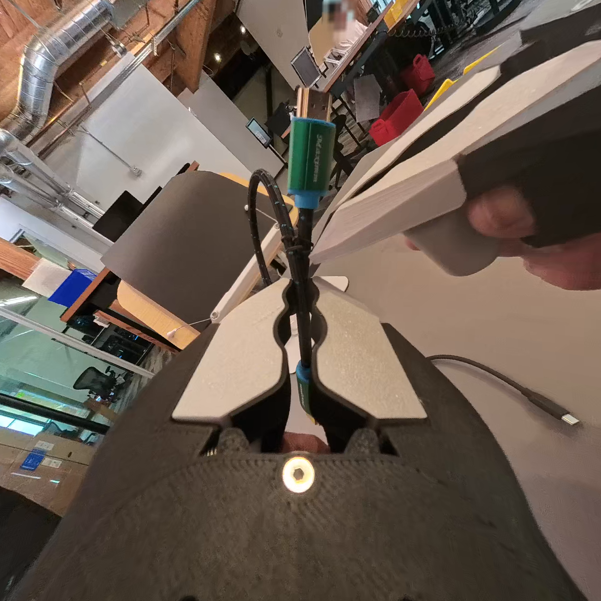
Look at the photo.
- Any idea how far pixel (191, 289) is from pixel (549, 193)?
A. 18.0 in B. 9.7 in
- A. 18.0 in
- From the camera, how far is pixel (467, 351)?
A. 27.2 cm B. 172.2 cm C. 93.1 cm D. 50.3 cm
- A. 27.2 cm
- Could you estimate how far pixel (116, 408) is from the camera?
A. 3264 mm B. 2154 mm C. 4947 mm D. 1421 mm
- C. 4947 mm
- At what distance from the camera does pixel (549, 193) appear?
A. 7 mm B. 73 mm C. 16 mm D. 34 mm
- B. 73 mm
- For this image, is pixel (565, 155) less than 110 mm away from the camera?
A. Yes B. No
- A. Yes
